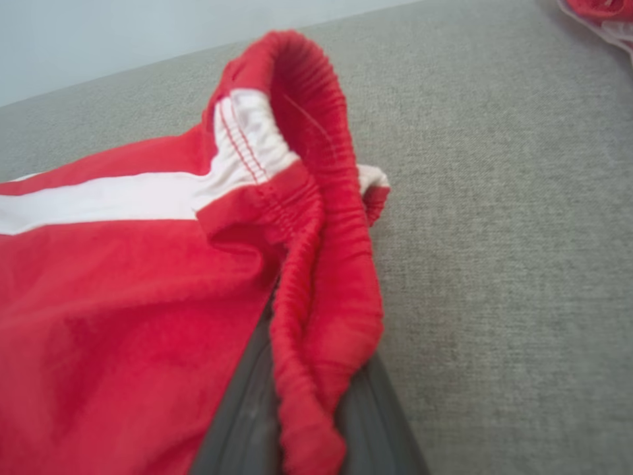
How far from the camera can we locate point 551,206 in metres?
0.11

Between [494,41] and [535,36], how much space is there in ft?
0.07

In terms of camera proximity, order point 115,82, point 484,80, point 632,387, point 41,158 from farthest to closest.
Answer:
point 115,82 → point 41,158 → point 484,80 → point 632,387

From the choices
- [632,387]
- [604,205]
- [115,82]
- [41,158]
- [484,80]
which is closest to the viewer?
[632,387]

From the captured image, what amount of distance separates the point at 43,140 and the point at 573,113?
0.29 m

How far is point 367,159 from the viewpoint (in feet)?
0.46

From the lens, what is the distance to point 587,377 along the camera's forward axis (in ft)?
0.28

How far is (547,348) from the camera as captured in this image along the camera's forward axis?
91 mm

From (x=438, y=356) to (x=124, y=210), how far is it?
140mm

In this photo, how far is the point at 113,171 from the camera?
0.16 metres

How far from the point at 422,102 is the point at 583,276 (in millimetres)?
99

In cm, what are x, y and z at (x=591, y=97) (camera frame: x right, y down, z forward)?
(11.8, -6.0, 13.4)

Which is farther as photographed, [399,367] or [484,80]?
[484,80]

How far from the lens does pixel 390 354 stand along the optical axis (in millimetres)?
98

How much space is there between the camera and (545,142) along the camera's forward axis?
0.13 meters

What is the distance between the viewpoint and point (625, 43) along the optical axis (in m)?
0.14

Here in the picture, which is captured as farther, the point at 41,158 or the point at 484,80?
the point at 41,158

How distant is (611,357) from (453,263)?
4.9 cm

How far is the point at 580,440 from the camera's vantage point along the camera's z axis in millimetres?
80

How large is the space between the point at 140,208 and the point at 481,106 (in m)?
0.16

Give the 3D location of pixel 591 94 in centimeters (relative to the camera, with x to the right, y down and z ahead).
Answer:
(12.0, -6.2, 13.5)

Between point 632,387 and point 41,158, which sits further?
point 41,158

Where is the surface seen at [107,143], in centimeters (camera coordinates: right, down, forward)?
(-11.9, -5.3, 18.4)
